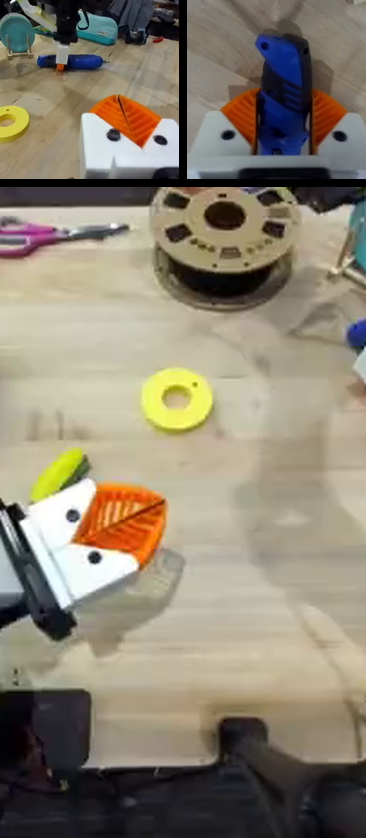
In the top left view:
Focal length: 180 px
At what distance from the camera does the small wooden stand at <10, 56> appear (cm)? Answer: 58.2 centimetres.
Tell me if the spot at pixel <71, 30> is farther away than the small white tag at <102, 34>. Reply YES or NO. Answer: NO.
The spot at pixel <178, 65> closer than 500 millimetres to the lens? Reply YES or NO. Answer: NO.
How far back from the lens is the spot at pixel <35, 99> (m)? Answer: 0.434 metres.
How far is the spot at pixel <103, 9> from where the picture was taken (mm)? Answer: 1789 millimetres.
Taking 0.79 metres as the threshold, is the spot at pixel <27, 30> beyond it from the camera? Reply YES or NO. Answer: NO.
